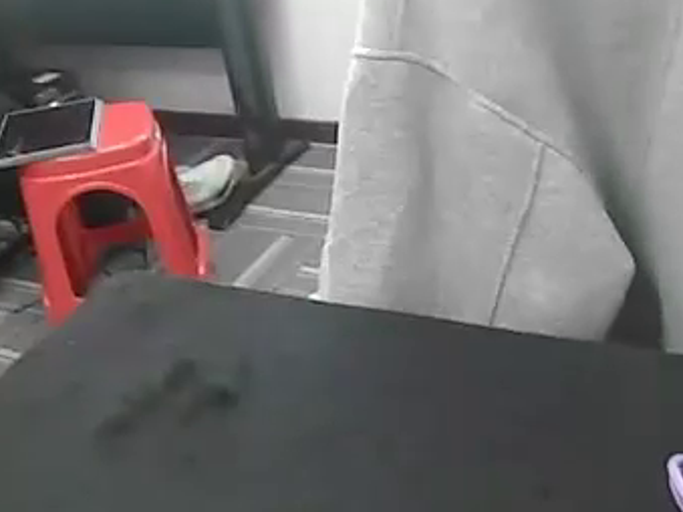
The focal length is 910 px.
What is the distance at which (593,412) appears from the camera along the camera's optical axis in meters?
0.427

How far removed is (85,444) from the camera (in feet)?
1.494

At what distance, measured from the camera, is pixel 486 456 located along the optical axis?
16.43 inches

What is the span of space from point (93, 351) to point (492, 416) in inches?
8.61

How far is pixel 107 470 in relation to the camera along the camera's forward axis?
0.442 metres

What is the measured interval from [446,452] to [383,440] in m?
0.031

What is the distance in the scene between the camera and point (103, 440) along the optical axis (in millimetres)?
455

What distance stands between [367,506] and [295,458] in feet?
0.149

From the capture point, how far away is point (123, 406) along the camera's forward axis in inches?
18.48

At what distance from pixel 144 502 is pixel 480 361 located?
176mm

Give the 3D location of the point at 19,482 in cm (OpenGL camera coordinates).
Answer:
(-15.6, -11.0, -44.5)

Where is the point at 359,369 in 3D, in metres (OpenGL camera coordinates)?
(0.009, -0.058, -0.464)

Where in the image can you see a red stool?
(95, 186)

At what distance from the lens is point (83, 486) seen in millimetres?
437

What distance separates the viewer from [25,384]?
1.607 feet
